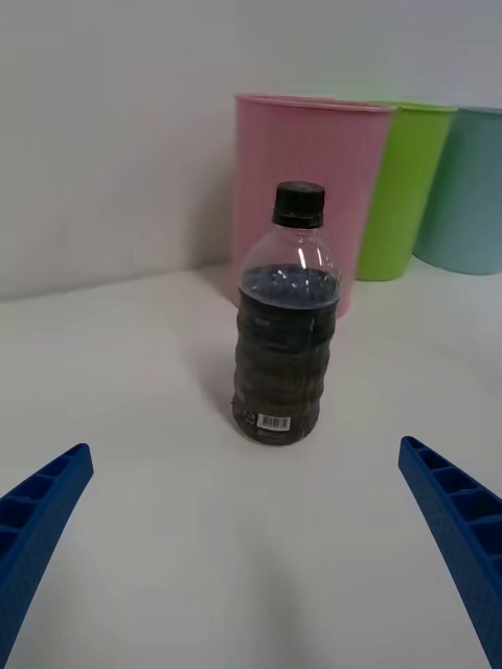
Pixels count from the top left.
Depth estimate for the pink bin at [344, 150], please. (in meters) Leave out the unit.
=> 0.371
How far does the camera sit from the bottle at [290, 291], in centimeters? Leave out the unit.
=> 25.9
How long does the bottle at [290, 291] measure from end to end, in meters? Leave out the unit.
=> 0.190
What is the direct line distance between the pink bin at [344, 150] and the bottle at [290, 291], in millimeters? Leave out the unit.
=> 190
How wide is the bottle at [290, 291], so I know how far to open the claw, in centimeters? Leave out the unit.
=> 6.5
